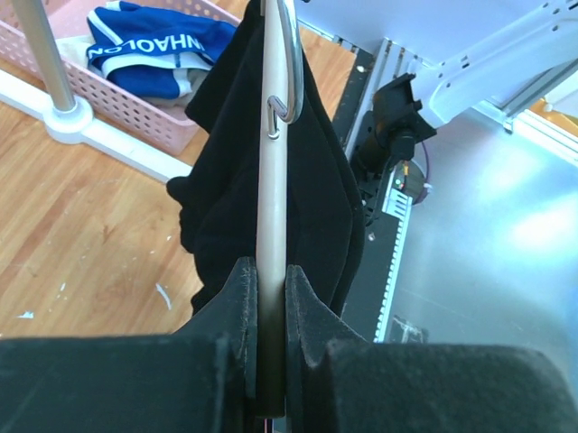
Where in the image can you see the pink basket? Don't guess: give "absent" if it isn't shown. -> (x=141, y=118)
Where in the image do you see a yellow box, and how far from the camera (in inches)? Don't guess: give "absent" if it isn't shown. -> absent
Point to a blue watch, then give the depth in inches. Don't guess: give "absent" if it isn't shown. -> absent
